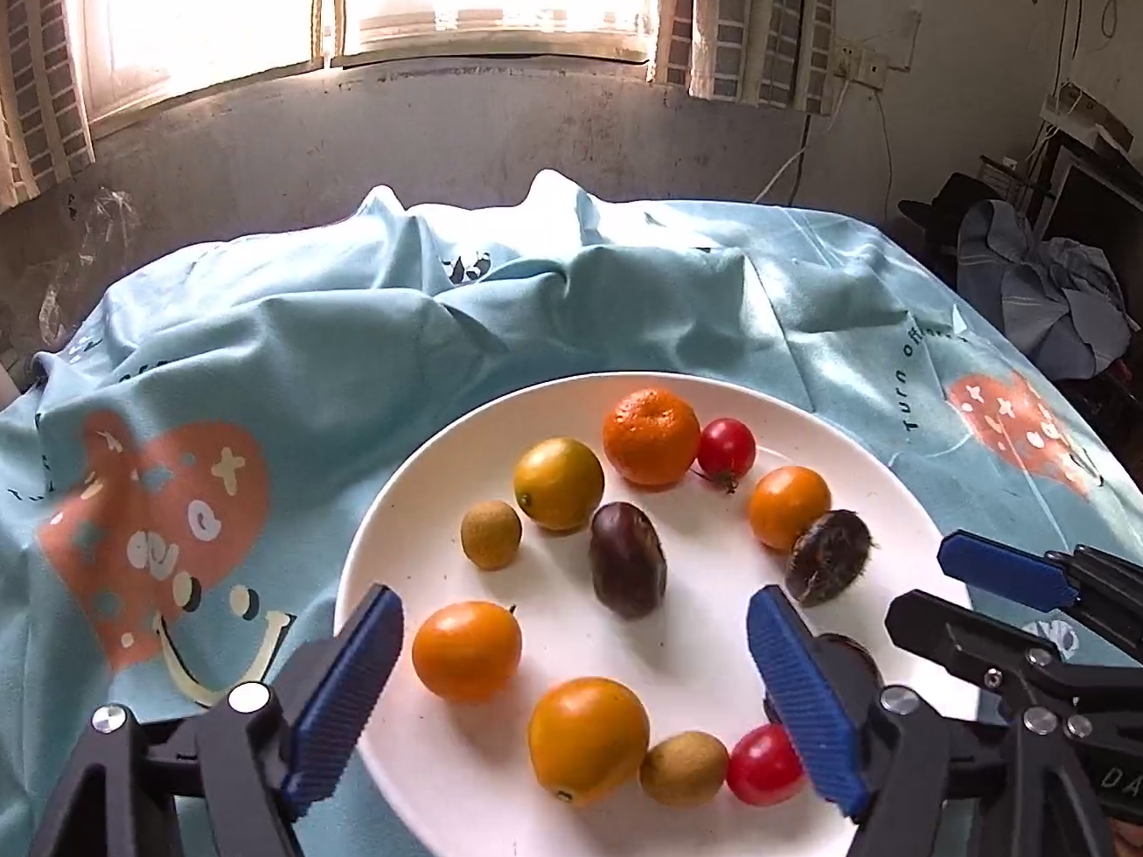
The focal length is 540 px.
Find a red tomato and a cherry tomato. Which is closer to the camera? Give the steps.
Red tomato: pixel (764, 766), depth: about 14.2 cm
Cherry tomato: pixel (726, 442), depth: about 24.9 cm
Compare the depths: 14.2 < 24.9
Answer: red tomato
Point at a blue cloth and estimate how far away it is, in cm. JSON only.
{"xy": [191, 466], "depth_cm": 19.7}
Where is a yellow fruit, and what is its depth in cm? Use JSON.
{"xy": [589, 731], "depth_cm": 14.1}
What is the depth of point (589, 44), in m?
0.728
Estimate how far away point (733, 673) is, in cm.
19.2
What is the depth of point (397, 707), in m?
0.159
